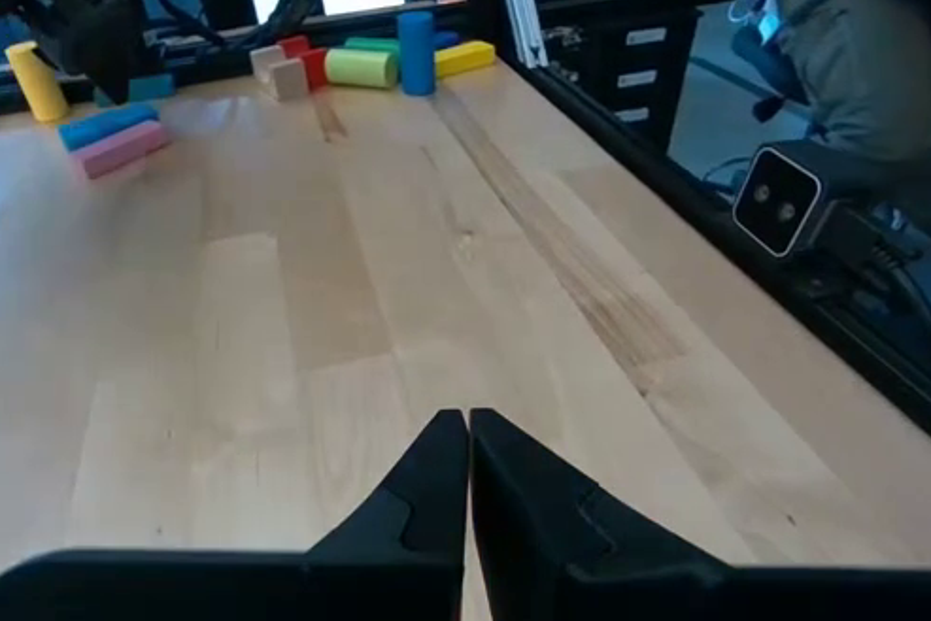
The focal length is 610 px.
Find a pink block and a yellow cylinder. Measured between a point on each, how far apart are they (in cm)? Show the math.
Pink block: pixel (129, 146), depth ≈ 45.9 cm
Yellow cylinder: pixel (33, 72), depth ≈ 52.1 cm
Gap in the image plane ≈ 13.9 cm
Depth gap = 52.1 - 45.9 = 6.2 cm
Total distance = sqrt(gap in the image plane^2 + depth gap^2) = sqrt(13.9^2 + 6.2^2) = 15.2 cm
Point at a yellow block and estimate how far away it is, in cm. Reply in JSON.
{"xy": [473, 55], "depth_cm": 54.5}
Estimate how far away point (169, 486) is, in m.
0.237
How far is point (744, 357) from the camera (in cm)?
26.4
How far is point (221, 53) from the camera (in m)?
0.577
